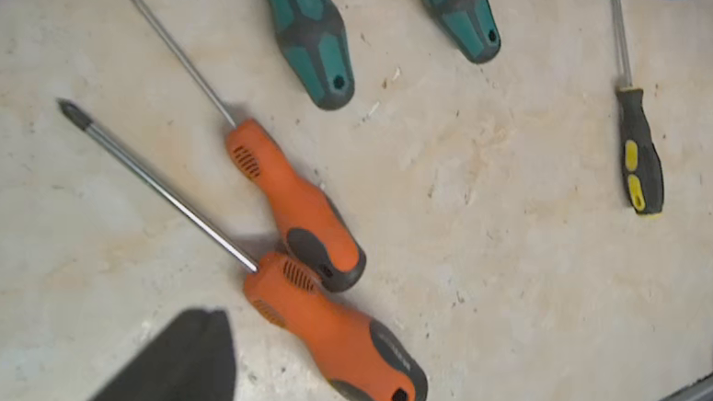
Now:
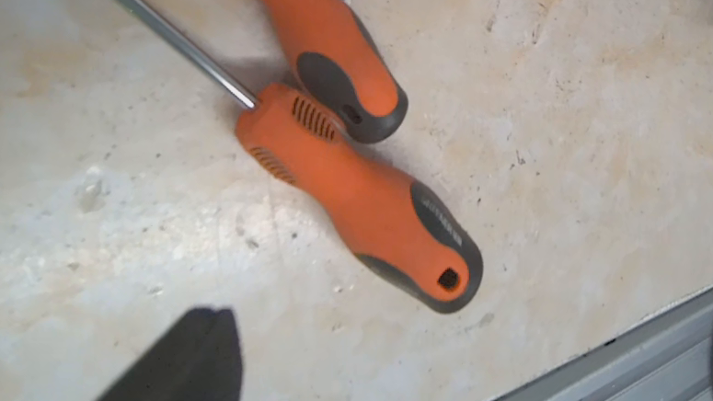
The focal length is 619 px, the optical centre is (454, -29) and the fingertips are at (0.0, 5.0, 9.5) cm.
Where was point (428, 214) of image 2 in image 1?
[383, 345]
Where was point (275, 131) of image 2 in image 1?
[271, 287]
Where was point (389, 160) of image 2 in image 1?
[354, 305]
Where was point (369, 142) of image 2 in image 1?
[338, 291]
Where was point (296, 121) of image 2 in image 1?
[286, 279]
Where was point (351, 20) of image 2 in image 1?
[324, 200]
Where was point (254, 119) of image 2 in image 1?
[257, 279]
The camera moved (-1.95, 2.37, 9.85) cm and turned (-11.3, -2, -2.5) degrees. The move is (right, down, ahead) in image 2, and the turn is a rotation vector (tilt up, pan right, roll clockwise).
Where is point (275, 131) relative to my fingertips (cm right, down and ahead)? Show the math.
Match in image 1: (271, 287)
Lens distortion: small, but non-square pixels can throw off triangulation
Depth: about 17.7 cm
Right of the camera: about -5.1 cm
Down from the camera: about 4.3 cm
From the fingertips = (right, down, depth) - fingertips = (-5.1, 4.3, 17.7) - (0.0, 5.0, 9.5) = (-5.1, -0.7, 8.2) cm
Between the fingers? no
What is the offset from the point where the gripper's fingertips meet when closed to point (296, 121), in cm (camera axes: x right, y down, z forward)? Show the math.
Match in image 1: (286, 279)
Lens distortion: small, but non-square pixels can throw off triangulation
Depth: about 17.9 cm
Right of the camera: about -4.6 cm
Down from the camera: about 4.1 cm
From the fingertips = (right, down, depth) - fingertips = (-4.6, 4.1, 17.9) - (0.0, 5.0, 9.5) = (-4.6, -0.9, 8.4) cm
Between the fingers? no
